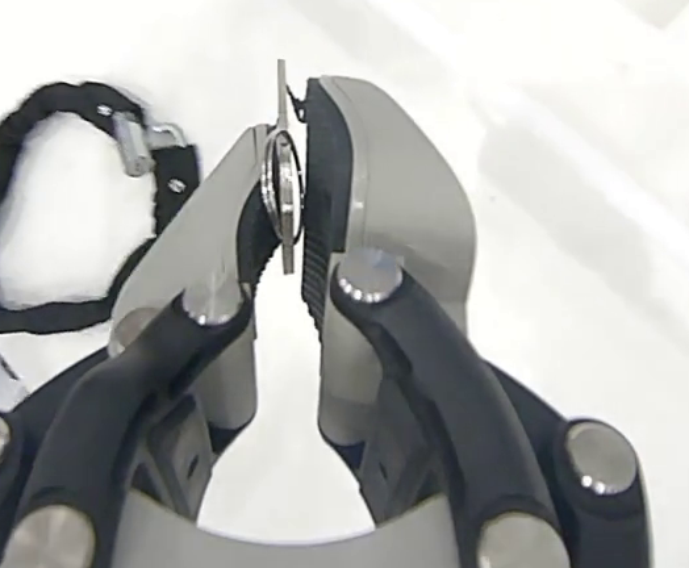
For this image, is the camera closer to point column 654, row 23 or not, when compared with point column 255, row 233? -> no
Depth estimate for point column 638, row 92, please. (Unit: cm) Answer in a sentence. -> Seen from the camera, point column 638, row 92 lies at a depth of 29.3cm.
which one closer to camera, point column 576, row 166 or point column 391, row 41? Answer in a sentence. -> Between point column 576, row 166 and point column 391, row 41, the lens is nearest to point column 576, row 166.
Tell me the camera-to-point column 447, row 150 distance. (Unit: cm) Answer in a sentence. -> The distance from the camera to point column 447, row 150 is 36.0cm.
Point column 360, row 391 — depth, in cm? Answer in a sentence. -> Point column 360, row 391 sits 9.3cm from the camera.
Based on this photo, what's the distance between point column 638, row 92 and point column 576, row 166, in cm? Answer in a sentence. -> The real-world distance between point column 638, row 92 and point column 576, row 166 is approximately 4.6cm.
